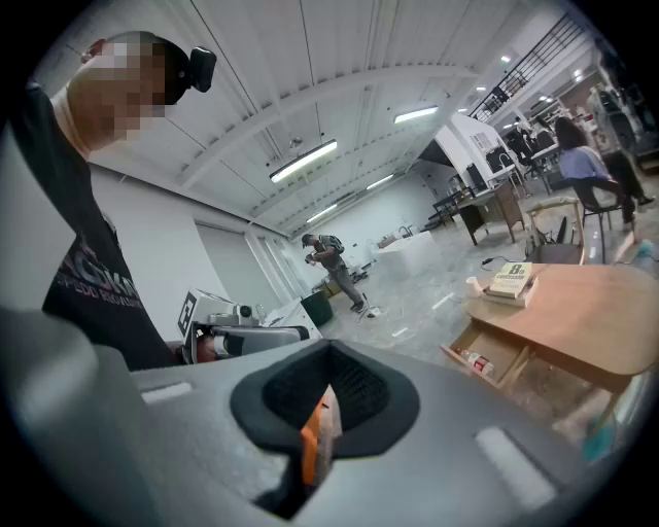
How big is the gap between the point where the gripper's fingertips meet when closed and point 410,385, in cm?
6.6

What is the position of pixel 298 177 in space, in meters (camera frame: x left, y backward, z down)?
(0.694, -3.050, -1.841)

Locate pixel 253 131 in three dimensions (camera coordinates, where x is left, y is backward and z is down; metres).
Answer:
(0.840, -1.299, -1.451)

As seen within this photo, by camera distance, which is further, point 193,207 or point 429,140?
point 429,140

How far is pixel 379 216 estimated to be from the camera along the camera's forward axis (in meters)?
4.732

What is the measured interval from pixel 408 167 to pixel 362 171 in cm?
172.6

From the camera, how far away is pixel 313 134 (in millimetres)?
2063

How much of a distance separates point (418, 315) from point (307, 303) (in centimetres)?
184.6

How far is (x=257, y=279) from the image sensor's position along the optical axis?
2.875m

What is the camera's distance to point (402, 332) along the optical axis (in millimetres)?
1502

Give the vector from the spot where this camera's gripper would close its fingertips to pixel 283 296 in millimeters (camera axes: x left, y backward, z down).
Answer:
(1006, -3144, 669)

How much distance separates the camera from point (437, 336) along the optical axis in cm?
115.3

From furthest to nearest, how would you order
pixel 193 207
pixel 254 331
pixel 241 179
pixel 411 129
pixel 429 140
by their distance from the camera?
1. pixel 429 140
2. pixel 411 129
3. pixel 241 179
4. pixel 193 207
5. pixel 254 331

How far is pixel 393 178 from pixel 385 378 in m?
5.794

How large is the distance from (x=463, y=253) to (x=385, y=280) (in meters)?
1.721

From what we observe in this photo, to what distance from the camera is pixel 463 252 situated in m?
2.168

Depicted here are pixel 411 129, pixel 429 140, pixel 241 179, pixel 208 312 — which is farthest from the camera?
pixel 429 140

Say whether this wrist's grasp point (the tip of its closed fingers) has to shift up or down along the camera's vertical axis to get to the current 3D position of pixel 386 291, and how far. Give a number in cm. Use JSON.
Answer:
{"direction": "down", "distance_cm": 48.0}

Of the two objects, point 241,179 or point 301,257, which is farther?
point 301,257

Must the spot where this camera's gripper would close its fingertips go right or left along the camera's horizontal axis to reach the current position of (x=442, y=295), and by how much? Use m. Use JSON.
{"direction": "right", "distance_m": 1.347}

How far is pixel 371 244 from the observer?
4792 millimetres

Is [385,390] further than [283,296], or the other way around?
[283,296]

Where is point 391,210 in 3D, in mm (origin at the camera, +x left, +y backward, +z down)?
(-1968, -4689, -1712)

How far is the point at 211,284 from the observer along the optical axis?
1481mm

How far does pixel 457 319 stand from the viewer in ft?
3.780

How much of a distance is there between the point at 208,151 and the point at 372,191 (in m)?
4.508

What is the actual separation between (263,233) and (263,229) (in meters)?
0.194
